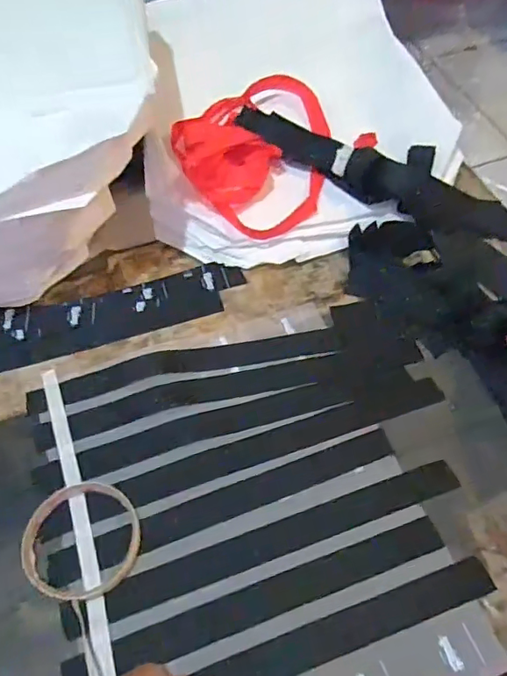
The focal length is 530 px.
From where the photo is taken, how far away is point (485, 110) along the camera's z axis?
1.190 metres

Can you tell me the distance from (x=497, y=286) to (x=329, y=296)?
0.533 feet

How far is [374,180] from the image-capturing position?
0.563m

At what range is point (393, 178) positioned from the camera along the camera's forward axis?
22.05 inches

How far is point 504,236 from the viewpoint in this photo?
54.3cm

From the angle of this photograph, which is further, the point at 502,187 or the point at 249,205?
the point at 502,187

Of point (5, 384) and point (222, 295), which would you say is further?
point (222, 295)

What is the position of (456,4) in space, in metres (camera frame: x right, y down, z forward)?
(0.512, -0.839, 1.335)

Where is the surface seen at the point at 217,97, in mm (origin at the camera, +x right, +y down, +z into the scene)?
(-44, -293, 646)

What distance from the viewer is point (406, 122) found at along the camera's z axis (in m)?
0.583

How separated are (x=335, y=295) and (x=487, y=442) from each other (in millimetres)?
192

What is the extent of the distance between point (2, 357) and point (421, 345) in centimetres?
38.9

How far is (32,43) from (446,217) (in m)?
0.416

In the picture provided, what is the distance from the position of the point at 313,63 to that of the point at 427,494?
53.9 cm

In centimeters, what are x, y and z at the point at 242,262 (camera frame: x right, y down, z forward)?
(-1.1, -7.8, 54.3)

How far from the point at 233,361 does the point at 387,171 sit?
266mm

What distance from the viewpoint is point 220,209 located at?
1.743ft

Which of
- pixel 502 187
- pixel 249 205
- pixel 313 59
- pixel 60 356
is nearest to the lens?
pixel 60 356

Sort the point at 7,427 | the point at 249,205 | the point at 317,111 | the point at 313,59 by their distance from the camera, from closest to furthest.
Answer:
the point at 7,427
the point at 249,205
the point at 317,111
the point at 313,59

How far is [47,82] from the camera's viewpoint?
43.7cm

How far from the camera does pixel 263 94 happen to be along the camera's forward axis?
625 mm

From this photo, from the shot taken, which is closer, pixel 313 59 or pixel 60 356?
pixel 60 356

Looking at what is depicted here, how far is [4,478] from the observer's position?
41.8 cm
